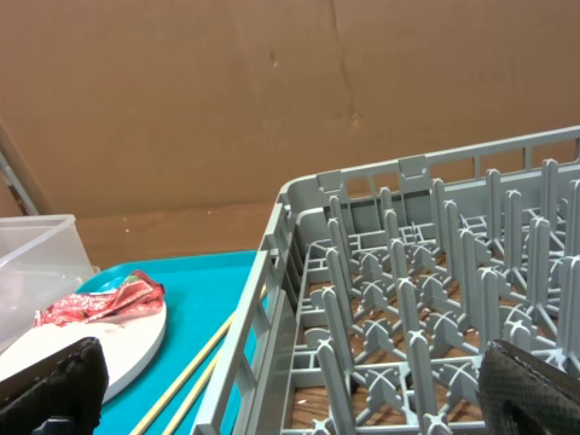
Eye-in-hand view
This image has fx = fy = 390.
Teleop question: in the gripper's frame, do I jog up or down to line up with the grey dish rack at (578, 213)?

down

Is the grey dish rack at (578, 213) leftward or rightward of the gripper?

right

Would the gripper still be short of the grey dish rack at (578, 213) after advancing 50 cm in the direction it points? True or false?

false

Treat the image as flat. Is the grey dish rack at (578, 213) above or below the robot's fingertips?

above

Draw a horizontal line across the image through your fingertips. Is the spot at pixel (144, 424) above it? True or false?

false

